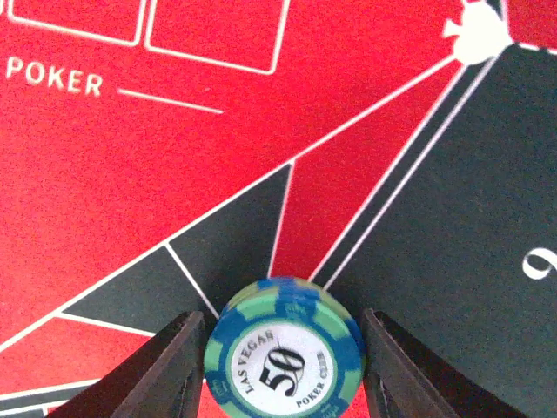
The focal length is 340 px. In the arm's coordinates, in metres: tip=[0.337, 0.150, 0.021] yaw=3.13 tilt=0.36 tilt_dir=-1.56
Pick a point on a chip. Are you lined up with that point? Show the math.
Chip: at (283, 356)
Where the gripper would land: (282, 331)
Offset right in the picture: about 0.000 m
Offset up in the picture: about -0.002 m
Picture right, in the arm's axes = (cos(yaw), sin(yaw)) = (cos(3.13), sin(3.13)) = (-1.000, 0.012)
Picture up, in the arm's axes = (-sin(yaw), cos(yaw)) = (-0.012, -1.000)
Move = offset right * picture right + offset up * picture up = 0.000 * (-1.000, 0.012) + (-0.002) * (-0.012, -1.000) = (0.000, 0.002) m
New position = tip + move = (0.337, 0.150) + (0.000, 0.002) = (0.337, 0.152) m
Length of the move = sqrt(0.000^2 + 0.002^2) = 0.002 m
Lined up (within 0.02 m)? 0.002 < 0.02, so yes
